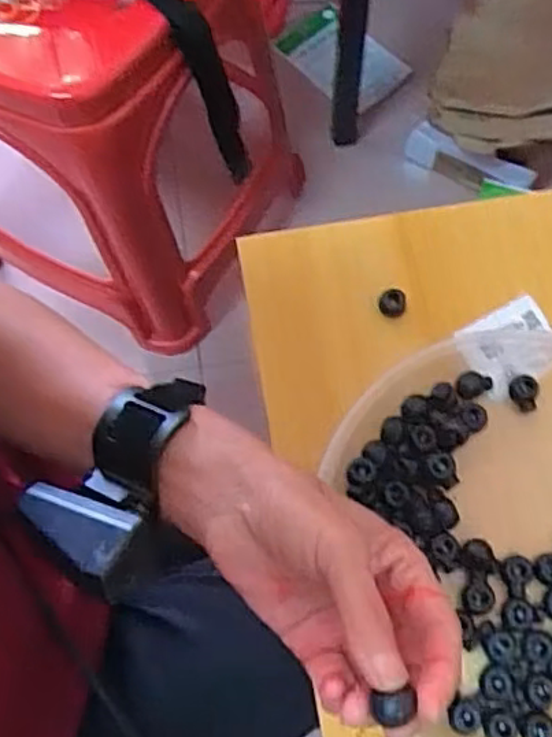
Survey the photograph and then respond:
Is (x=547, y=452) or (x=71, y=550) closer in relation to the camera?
(x=71, y=550)

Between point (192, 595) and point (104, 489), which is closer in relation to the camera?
point (104, 489)

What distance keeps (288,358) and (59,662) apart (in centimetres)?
20.5

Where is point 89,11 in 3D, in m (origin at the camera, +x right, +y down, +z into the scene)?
(-0.144, -0.279, 0.607)

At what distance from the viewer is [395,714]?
27.8 cm

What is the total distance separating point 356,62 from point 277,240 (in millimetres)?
781

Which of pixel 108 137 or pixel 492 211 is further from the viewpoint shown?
pixel 108 137

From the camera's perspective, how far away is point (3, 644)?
0.38 m

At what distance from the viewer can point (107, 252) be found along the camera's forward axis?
768mm

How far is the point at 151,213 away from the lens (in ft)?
2.52

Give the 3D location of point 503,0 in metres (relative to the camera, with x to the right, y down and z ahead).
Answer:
(0.304, -0.491, 0.994)

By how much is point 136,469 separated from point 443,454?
0.17 metres

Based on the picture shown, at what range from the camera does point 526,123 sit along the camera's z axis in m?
0.90

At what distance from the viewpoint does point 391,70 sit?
112.2 cm

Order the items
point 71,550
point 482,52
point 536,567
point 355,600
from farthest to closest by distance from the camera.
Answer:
1. point 482,52
2. point 536,567
3. point 71,550
4. point 355,600

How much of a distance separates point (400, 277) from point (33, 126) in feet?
1.11

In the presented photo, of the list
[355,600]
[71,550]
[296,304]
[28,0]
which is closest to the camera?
[355,600]

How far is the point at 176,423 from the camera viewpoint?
0.35 meters

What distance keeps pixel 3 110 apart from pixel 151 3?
143mm

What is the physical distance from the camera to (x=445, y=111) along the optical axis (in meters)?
0.94

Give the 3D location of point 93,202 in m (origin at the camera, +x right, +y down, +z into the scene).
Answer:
(-0.160, -0.148, 0.695)

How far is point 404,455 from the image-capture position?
424 mm

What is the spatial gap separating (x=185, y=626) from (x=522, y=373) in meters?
0.24
